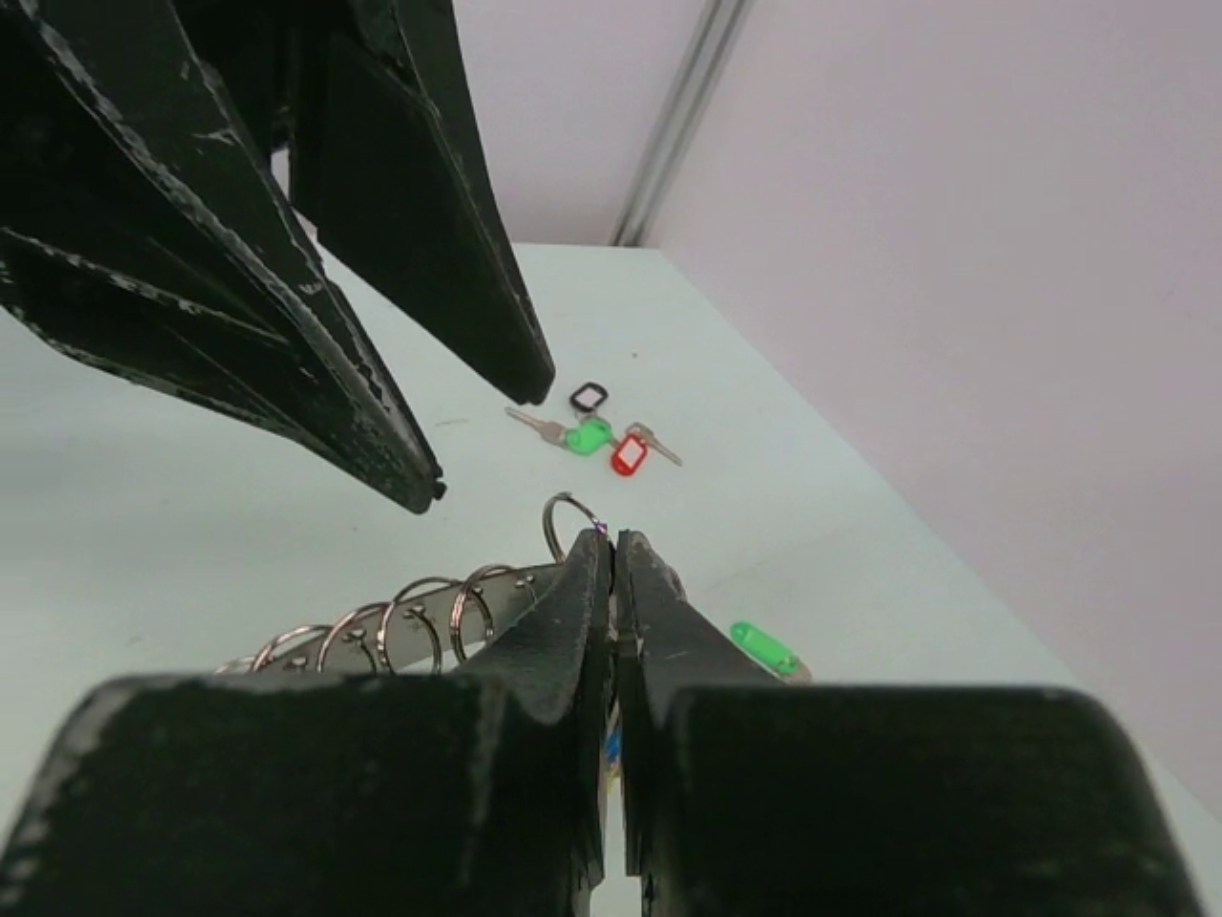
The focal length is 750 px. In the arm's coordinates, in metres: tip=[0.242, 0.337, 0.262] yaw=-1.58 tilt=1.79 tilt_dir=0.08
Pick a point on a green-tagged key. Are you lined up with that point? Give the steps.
Green-tagged key: pixel (592, 434)
Where the gripper would land if lowered straight down: below the image
Gap right in the image ≈ 0.061 m
Gap up in the image ≈ 0.364 m
Image right, in the arm's axes = (cos(yaw), sin(yaw)) = (cos(-1.58), sin(-1.58)) = (-0.009, -1.000)
Image up, in the arm's axes = (-sin(yaw), cos(yaw)) = (1.000, -0.009)
Move = gap right * image right + gap up * image up = 0.061 * (-0.009, -1.000) + 0.364 * (1.000, -0.009) = (0.363, -0.064) m
Goal = tip + move = (0.242, 0.337) + (0.363, -0.064) = (0.605, 0.273) m
Distance to move = sqrt(0.363^2 + (-0.064)^2) = 0.369 m
Lined up (within 0.02 m)? 0.369 >= 0.02, so no
